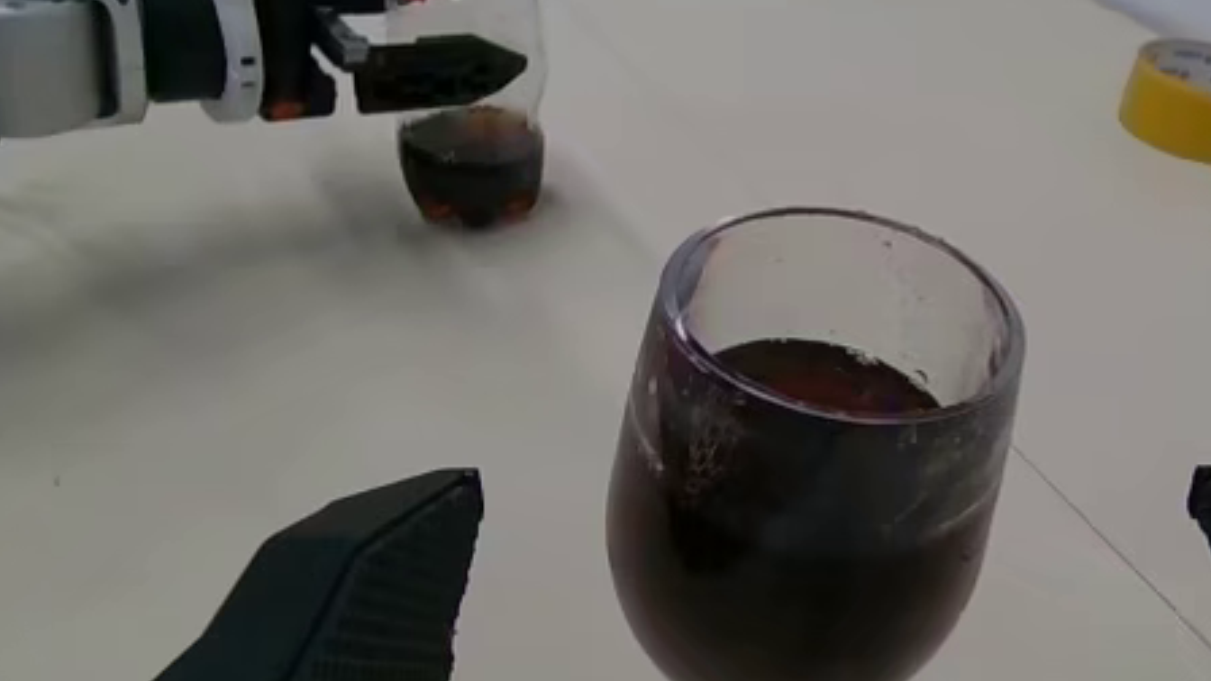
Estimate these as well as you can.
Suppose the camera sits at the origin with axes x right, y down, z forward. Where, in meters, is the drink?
(-0.107, -0.099, 0.441)
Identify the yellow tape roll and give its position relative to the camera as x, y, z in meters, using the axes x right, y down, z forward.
(0.272, -0.170, 0.607)
